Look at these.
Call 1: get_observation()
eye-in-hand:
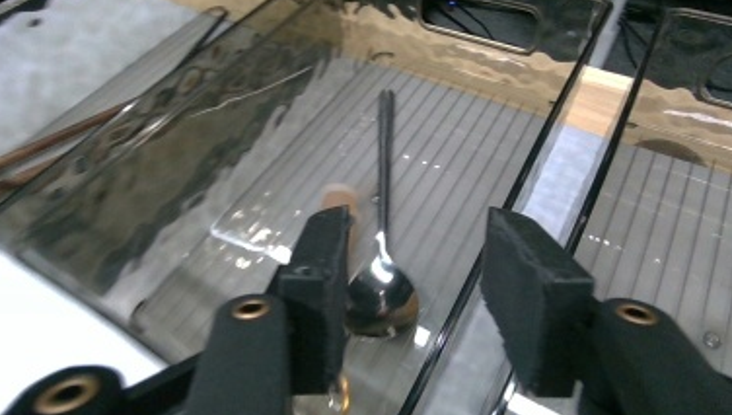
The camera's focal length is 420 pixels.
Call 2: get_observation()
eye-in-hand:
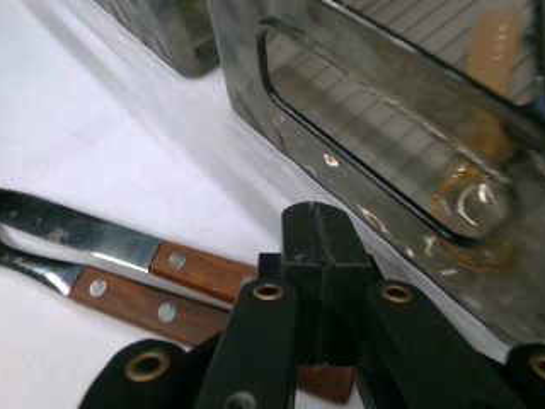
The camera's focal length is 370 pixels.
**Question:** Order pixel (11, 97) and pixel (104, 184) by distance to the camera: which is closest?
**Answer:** Pixel (104, 184) is the nearer one.

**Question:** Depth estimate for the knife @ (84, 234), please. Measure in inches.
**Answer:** Roughly 5.5 in.

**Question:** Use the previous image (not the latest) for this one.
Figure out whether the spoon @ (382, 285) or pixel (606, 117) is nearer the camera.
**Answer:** That's the spoon @ (382, 285).

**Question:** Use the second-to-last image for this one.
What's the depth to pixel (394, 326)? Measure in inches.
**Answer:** That's 7.9 in.

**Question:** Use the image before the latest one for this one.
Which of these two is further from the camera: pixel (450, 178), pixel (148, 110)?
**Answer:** I'd go with pixel (450, 178).

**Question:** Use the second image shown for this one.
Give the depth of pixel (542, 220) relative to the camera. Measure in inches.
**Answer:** Estimated at 2.9 in.

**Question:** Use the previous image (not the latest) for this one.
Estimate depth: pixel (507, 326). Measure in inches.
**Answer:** About 3.3 in.

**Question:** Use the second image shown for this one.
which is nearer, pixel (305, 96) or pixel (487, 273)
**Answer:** The nearer one is pixel (487, 273).

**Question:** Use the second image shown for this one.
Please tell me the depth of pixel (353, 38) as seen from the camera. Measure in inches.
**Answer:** It's 3.2 in away.

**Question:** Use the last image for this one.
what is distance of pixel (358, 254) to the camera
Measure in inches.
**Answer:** Depth: 2.9 in.

